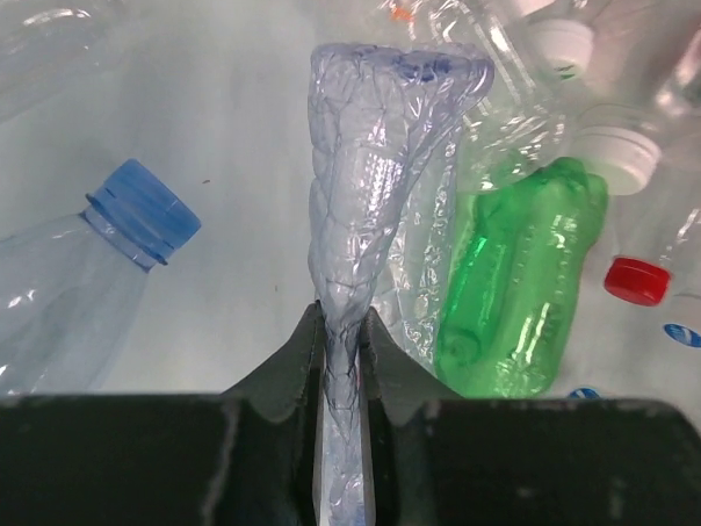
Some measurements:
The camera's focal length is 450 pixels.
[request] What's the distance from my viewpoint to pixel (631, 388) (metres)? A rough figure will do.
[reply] 0.33 metres
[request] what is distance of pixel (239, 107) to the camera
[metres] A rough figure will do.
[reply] 0.18 metres
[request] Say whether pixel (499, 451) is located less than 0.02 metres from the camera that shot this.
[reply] No
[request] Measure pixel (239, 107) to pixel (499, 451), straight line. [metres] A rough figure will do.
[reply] 0.18 metres
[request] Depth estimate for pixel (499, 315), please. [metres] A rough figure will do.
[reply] 0.21 metres
